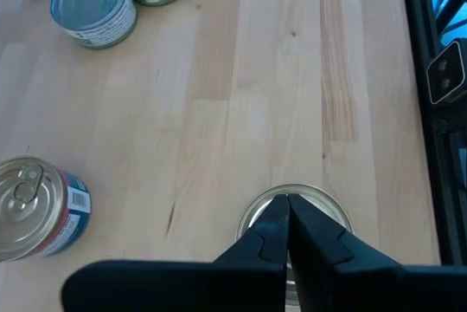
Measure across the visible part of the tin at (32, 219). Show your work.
Real span ~ 8.1 cm
Edges: (32, 158), (32, 255)
Apparent span = 255 - 158 = 97 px
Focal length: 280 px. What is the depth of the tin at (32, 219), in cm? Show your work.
Distance = focal length * real span / apparent span = 280 * 8.1 / 97 = 23.4 cm
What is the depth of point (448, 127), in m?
0.252
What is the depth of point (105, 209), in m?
0.260
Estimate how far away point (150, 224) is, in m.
0.253
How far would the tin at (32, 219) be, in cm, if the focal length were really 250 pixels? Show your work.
Distance = focal length * real span / apparent span = 250 * 8.1 / 97 = 20.9 cm
